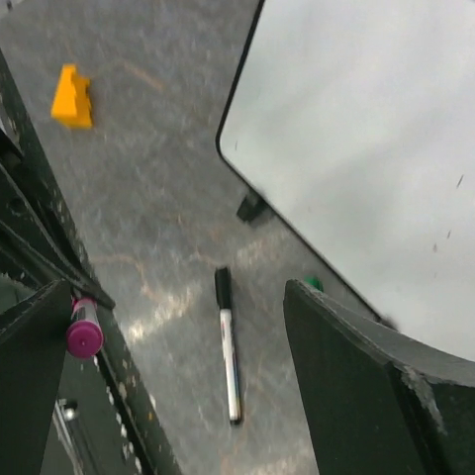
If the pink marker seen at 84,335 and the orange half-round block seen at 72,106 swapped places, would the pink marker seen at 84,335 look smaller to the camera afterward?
yes

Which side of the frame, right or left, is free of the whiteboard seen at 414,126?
left

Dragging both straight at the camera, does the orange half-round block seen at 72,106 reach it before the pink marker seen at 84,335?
no

